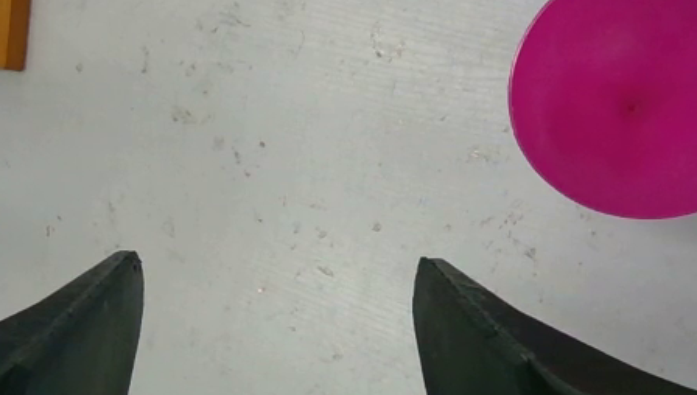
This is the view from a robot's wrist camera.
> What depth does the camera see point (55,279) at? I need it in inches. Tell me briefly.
Point (55,279) sits 20.2 in from the camera.
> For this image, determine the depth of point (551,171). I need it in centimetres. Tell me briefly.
Point (551,171) sits 22.9 cm from the camera.
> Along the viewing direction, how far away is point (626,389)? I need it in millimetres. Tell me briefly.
From the lens, point (626,389) is about 78 mm away.
